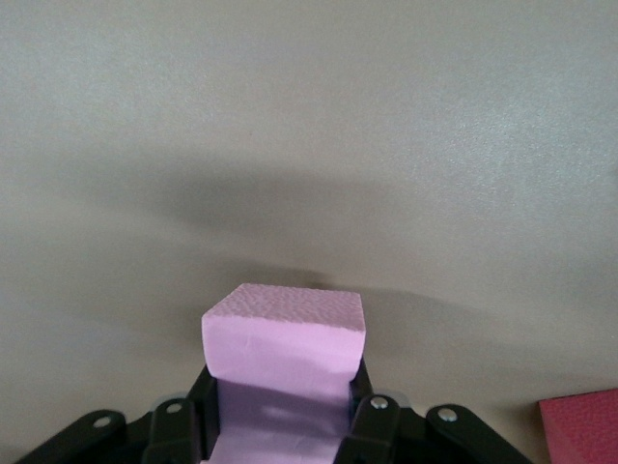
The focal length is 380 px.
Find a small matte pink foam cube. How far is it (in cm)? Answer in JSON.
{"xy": [291, 340], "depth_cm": 12.3}
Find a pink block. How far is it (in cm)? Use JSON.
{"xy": [580, 422], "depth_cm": 20.0}
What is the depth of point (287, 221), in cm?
22.6
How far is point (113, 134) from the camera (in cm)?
23.5
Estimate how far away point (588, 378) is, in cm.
21.4
